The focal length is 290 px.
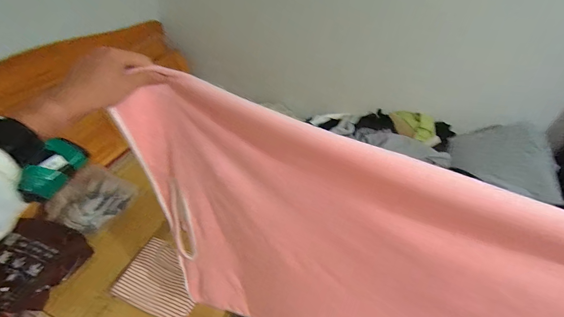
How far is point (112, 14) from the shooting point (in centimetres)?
140.0

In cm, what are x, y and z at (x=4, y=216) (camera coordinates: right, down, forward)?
(-27.4, 5.7, 28.5)

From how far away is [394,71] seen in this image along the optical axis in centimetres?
179.7

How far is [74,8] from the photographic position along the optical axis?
118.4 cm

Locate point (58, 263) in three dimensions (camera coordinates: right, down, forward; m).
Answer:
(-0.793, 0.371, 1.020)

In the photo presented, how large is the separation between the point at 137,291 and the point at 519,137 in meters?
1.607

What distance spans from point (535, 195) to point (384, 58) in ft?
3.476

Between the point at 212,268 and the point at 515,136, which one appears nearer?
the point at 212,268

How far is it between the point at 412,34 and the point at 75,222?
6.184 ft

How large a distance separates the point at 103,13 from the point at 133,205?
0.921 m

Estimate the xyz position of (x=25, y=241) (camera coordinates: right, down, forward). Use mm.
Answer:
(-900, 292, 1011)

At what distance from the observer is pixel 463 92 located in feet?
5.263

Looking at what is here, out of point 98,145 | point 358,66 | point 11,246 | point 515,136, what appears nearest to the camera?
point 11,246

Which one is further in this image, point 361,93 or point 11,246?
point 361,93

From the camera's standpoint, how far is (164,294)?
3.458 feet

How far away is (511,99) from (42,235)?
2.106 m

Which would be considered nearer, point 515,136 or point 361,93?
point 515,136

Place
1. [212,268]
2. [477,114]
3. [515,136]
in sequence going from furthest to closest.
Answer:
[477,114] → [515,136] → [212,268]

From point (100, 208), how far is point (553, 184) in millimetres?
1790

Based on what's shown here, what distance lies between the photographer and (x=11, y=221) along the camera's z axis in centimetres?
29.6

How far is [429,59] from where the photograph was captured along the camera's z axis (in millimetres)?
1664

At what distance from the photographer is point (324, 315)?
61.8 cm

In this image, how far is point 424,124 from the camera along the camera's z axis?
1383 mm
